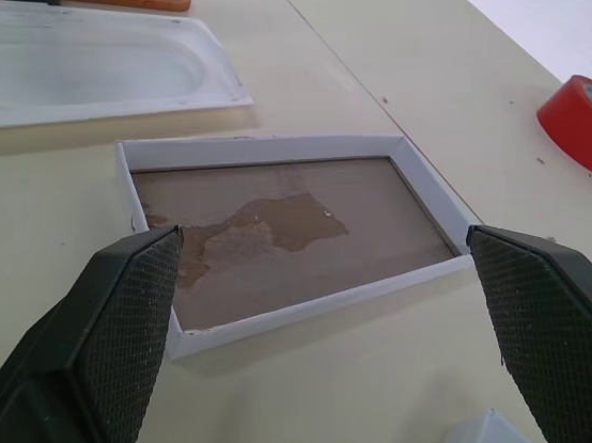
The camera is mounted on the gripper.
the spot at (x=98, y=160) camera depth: 19.4 centimeters.
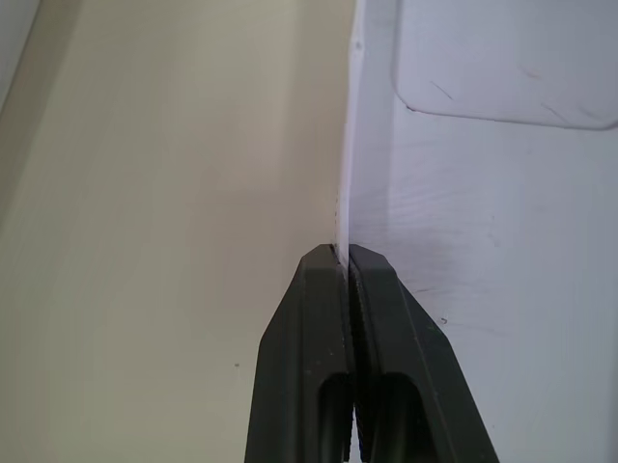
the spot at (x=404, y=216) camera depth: 10.5 centimeters.
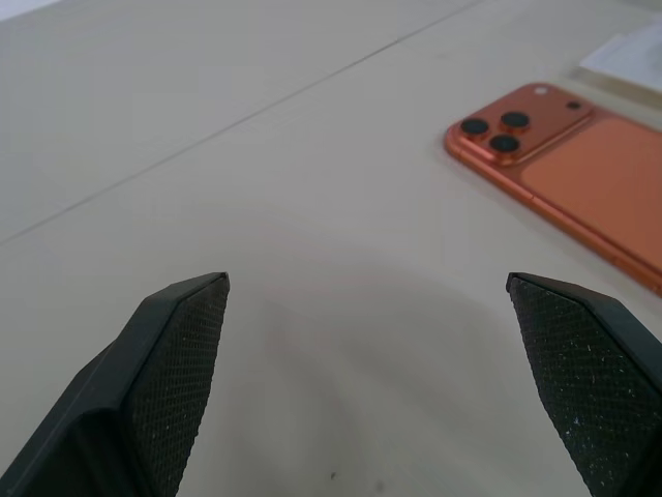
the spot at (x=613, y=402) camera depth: 6.4 centimeters.
